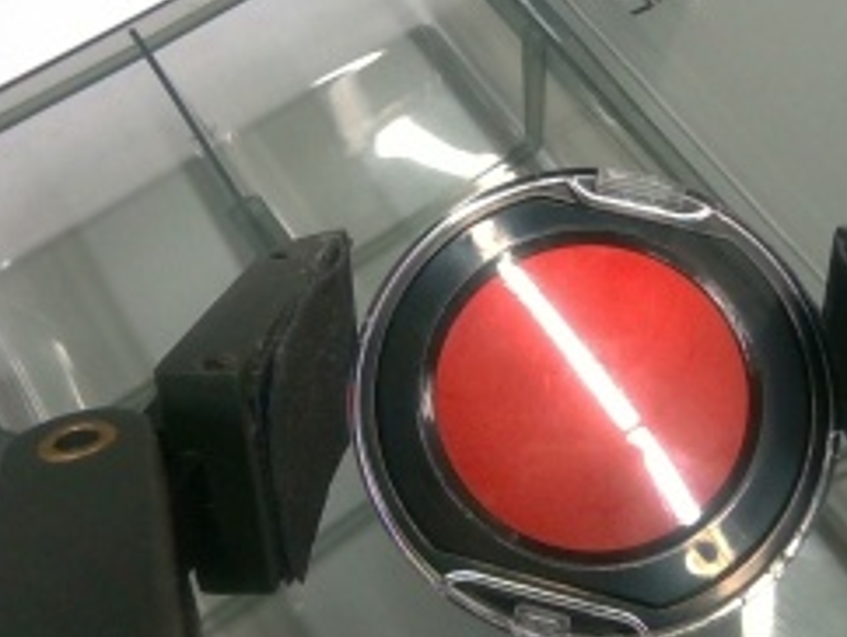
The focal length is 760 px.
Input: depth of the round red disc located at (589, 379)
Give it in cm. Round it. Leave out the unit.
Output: 9
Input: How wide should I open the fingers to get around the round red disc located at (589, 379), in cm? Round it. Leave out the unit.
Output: 4
